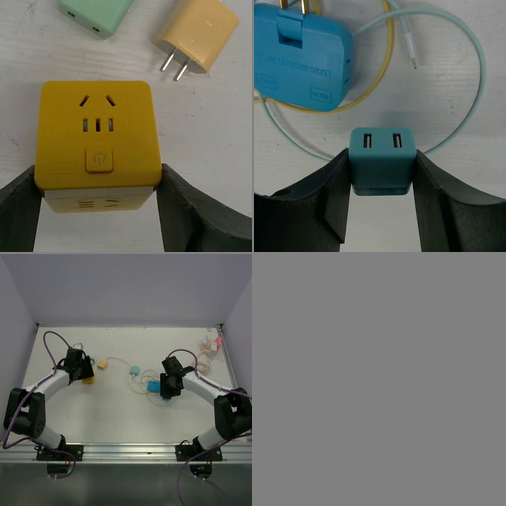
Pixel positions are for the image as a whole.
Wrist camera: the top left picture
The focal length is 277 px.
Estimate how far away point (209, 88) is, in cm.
21.7
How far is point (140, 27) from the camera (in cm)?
19.7
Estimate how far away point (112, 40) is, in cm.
19.4
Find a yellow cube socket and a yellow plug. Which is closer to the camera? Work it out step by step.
Yellow cube socket: pixel (96, 135), depth: about 13.1 cm
Yellow plug: pixel (197, 29), depth: about 18.0 cm
Depths: 13.1 < 18.0
Closer: yellow cube socket
